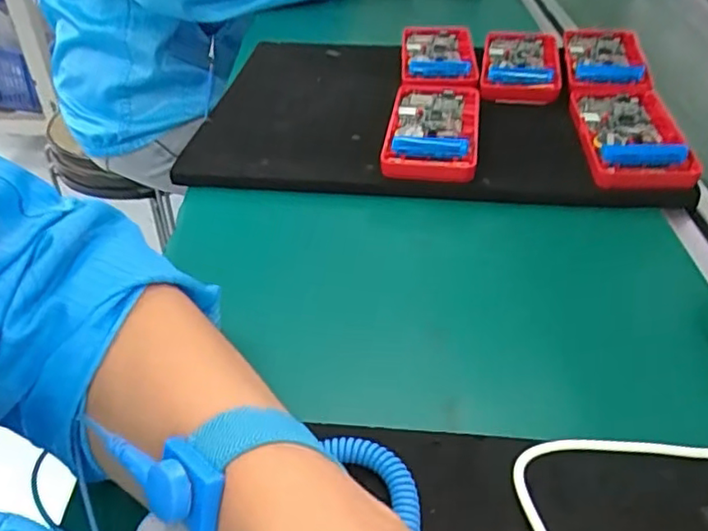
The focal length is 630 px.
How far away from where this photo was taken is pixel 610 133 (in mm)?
430

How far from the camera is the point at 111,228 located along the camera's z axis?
275 mm

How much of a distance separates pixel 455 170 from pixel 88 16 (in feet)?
1.938

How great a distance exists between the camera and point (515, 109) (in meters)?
0.484

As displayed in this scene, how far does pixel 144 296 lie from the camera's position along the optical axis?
238mm

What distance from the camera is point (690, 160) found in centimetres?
39.1

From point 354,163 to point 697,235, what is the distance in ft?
0.746

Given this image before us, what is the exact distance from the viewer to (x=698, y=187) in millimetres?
393

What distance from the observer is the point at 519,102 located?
1.606 ft

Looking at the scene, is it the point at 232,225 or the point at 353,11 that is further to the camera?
the point at 353,11

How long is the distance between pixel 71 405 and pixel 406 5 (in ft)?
2.168

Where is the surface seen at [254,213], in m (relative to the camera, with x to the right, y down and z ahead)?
(-0.067, -0.035, 0.425)

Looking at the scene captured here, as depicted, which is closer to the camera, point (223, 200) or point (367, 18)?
point (223, 200)

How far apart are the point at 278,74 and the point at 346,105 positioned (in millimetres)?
128

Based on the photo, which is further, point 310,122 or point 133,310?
point 310,122

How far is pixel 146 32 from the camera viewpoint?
77.4 cm

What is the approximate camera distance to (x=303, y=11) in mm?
750

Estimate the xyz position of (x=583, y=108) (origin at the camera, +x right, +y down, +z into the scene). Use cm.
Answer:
(16.8, -11.5, 45.8)

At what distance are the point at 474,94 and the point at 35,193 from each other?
1.085 ft

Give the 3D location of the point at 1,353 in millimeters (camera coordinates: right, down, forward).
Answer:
(-127, 32, 225)

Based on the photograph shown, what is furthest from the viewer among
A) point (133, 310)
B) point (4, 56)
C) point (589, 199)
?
point (4, 56)

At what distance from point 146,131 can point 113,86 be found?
0.224 ft

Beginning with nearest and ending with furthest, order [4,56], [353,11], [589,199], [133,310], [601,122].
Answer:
[133,310] < [589,199] < [601,122] < [353,11] < [4,56]
